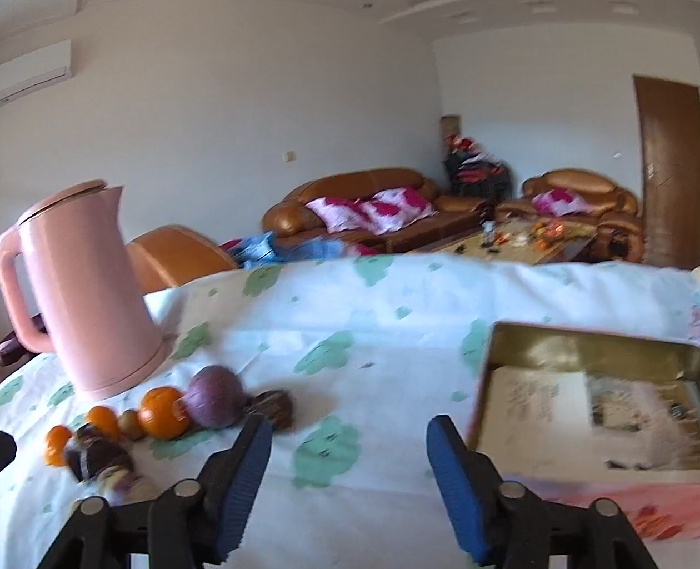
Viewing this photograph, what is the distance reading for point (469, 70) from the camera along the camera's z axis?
12.167 ft

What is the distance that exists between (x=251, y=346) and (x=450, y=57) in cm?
496.2

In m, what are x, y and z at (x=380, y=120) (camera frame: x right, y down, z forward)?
(0.338, -1.831, 3.468)

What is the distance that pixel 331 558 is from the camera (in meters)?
0.128

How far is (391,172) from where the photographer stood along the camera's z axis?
3.342 meters

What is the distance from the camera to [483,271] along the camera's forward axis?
323 mm

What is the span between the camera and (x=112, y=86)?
171.8cm

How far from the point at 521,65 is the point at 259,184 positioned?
11.410ft

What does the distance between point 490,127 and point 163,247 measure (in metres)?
4.094

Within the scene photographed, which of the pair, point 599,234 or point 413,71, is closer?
point 599,234

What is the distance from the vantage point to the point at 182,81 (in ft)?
6.810

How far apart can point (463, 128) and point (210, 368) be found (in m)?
4.736

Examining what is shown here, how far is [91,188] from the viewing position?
274mm

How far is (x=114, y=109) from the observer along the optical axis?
1782 millimetres

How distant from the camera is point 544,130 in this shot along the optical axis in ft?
10.917

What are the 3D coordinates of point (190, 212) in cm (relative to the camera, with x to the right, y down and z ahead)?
(-118.5, -57.2, 233.4)

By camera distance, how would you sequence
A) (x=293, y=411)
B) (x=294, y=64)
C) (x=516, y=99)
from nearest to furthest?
1. (x=293, y=411)
2. (x=294, y=64)
3. (x=516, y=99)

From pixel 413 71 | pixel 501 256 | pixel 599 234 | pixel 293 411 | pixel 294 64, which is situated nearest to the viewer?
pixel 293 411

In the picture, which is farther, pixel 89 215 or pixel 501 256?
pixel 501 256

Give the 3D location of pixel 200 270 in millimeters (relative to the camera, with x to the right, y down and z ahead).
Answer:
(-558, -64, 1195)

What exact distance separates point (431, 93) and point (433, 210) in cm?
207.2

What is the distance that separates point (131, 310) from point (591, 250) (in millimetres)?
2364

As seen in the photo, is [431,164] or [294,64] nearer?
[294,64]
